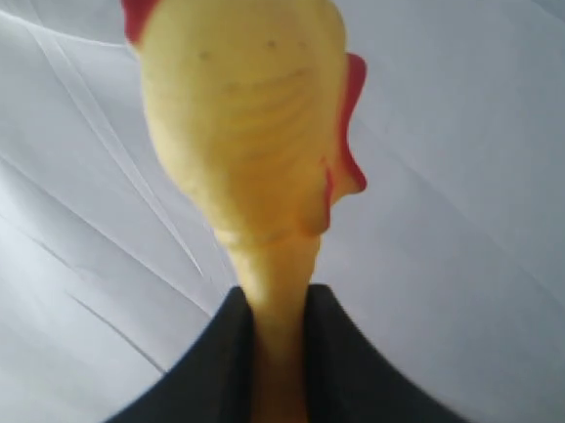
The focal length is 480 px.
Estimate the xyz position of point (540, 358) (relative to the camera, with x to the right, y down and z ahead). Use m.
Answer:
(0.274, 0.156, 0.526)

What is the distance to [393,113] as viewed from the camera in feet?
1.489

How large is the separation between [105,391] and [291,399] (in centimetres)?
57.6

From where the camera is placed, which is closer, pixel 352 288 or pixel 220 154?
pixel 220 154

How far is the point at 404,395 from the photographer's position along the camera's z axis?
0.072m

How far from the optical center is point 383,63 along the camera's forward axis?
0.438 m

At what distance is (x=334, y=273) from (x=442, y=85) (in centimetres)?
21.8

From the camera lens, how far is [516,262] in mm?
493

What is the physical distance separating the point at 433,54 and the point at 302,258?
0.386 metres

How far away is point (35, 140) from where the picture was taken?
1.651ft

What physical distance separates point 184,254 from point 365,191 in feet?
0.680

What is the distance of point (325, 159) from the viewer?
0.331 feet

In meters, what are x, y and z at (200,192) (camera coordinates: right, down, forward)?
(-0.016, -0.004, 0.095)

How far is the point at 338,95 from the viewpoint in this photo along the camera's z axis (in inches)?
4.07

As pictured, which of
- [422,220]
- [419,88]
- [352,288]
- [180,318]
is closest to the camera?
[419,88]

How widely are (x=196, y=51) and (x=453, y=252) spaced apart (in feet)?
1.499

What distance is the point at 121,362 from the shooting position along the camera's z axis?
1.931 ft

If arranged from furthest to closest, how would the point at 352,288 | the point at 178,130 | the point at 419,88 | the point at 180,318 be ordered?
the point at 180,318 > the point at 352,288 > the point at 419,88 > the point at 178,130

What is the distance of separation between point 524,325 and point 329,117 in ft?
1.642

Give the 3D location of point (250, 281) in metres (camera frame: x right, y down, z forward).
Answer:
(-0.007, 0.015, 0.102)

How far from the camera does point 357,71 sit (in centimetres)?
11.4

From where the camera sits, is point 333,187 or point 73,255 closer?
point 333,187
